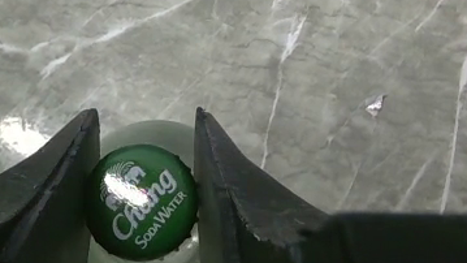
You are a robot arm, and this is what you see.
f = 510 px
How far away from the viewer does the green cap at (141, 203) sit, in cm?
Around 11cm.
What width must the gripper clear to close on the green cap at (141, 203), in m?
My estimate is 0.02m.
